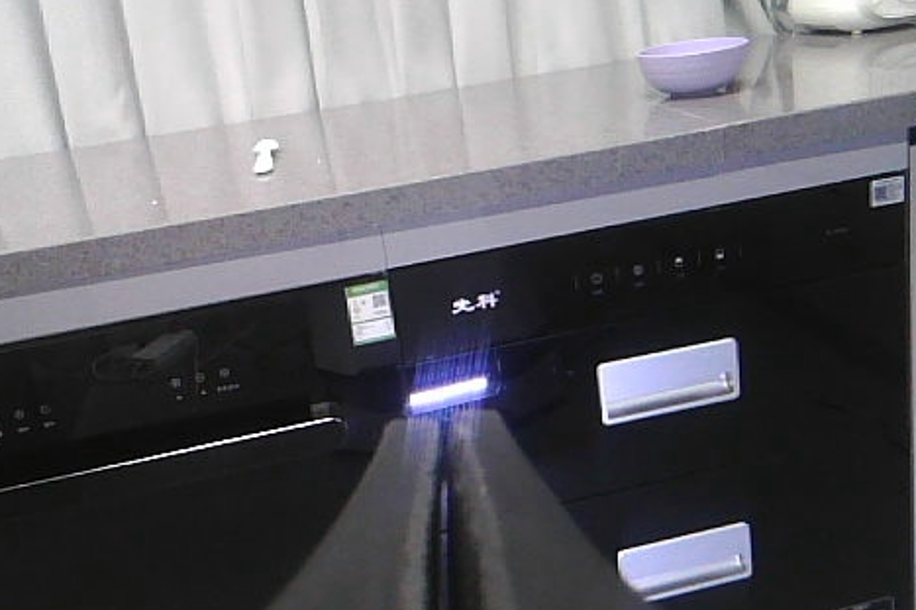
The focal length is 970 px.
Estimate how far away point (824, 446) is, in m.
1.157
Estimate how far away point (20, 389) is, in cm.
96.1
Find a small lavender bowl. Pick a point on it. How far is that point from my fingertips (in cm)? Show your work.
Where the fingertips would meet: pixel (441, 480), depth ≈ 12.0 cm
Small lavender bowl: pixel (701, 65), depth ≈ 114.8 cm
Ahead = object depth − fingertip depth = 114.8 − 12.0 = 102.8 cm
Right of the fingertips ≈ 30.8 cm
Down from the fingertips ≈ -23.3 cm
Distance = √(ahead² + right² + down²) = √(102.8² + 30.8² + (-23.3)²) = 109.8 cm
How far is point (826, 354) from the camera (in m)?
1.124
